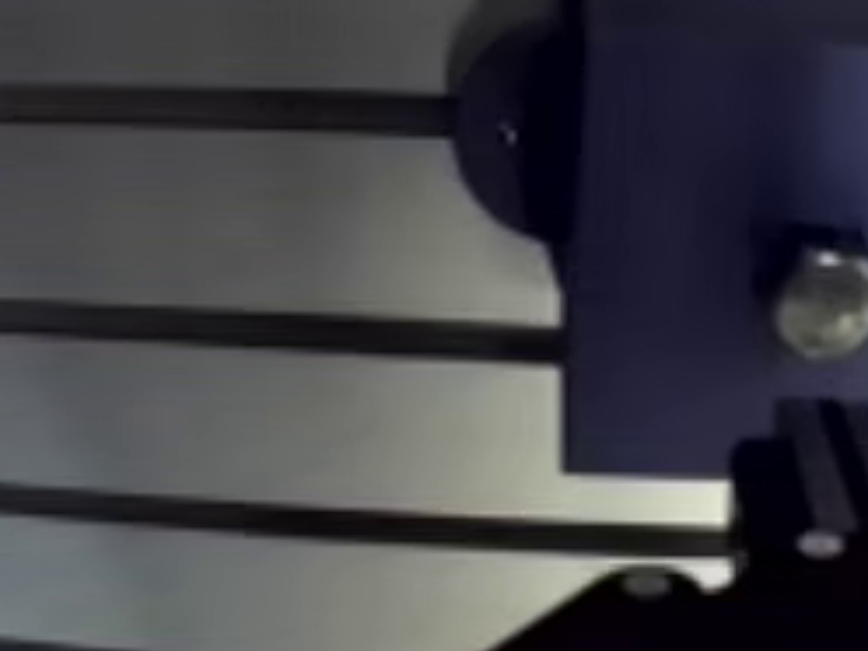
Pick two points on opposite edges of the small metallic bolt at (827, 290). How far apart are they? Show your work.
Physical span ≈ 1.7 cm
Endpoints: (827, 246), (827, 358)
Span in the image = 358 − 246 = 112 px
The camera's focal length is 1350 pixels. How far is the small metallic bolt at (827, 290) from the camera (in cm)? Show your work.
Depth = focal length × physical span / span in the image = 1350 × 1.7 / 112 = 20.5 cm
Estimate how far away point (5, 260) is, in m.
0.275
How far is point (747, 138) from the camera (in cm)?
19.3
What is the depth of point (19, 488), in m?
0.308
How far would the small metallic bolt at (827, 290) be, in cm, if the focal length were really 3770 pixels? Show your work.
Depth = focal length × physical span / span in the image = 3770 × 1.7 / 112 = 57.2 cm
